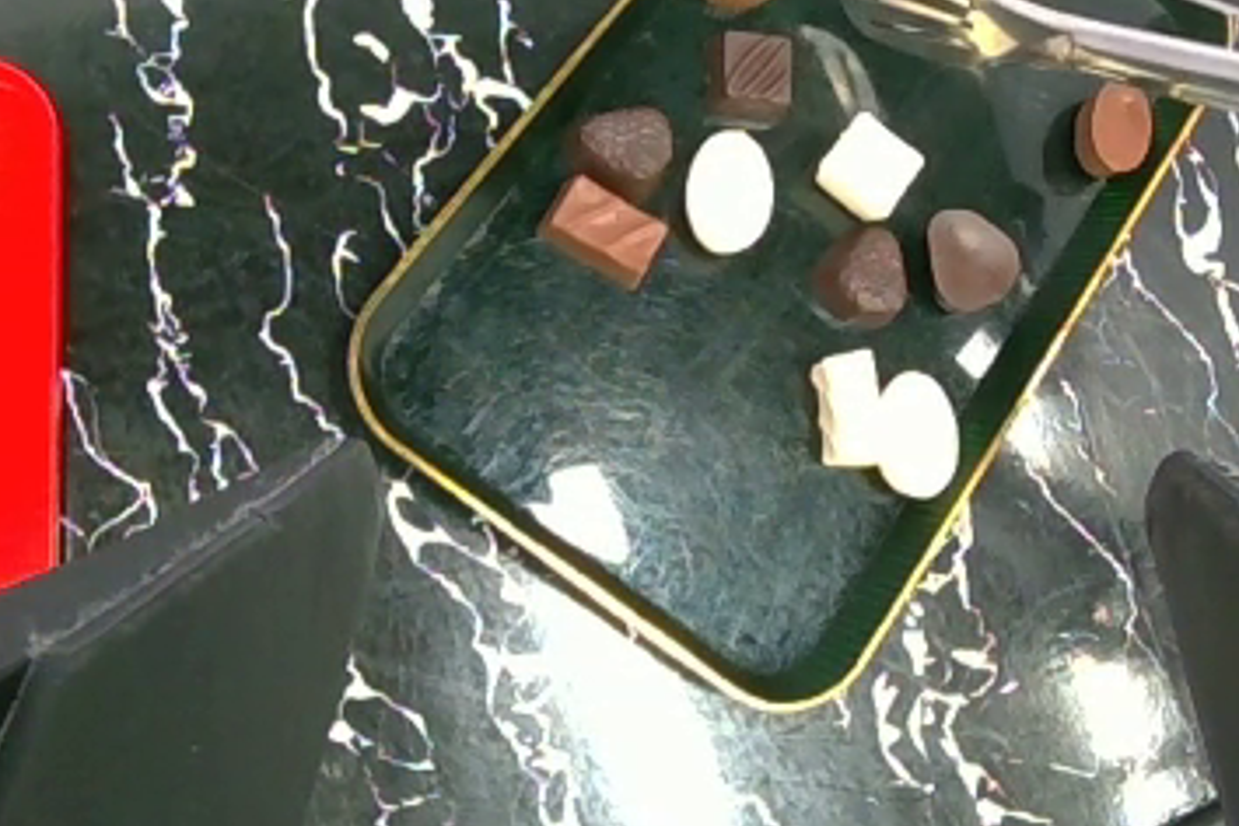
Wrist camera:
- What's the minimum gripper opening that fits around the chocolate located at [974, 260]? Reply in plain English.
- 3.0 cm
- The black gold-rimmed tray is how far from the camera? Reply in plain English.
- Roughly 42.3 cm.
